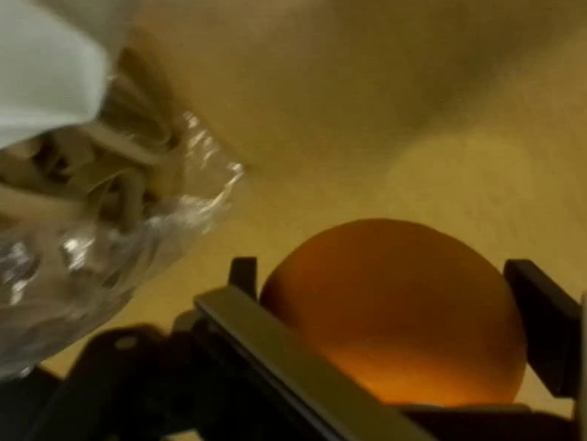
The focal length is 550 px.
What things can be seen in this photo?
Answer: A rounded orange object, black gripper parts, a clear plastic bag of pale curled strips, something pale and flat at the top left corner, and a tan surface.
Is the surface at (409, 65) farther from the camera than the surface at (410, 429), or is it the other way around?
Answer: surface at (409, 65)
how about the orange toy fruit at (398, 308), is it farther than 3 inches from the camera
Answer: Yes
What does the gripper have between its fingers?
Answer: It has a smooth, rounded orange object between its fingers.
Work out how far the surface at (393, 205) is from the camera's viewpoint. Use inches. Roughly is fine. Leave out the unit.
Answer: 11
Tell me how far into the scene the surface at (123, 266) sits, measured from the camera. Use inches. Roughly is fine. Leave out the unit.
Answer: 10
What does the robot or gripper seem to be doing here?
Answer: It seems to be picking up or moving a rounded orange object over a tan surface.
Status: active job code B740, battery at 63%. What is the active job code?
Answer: B740
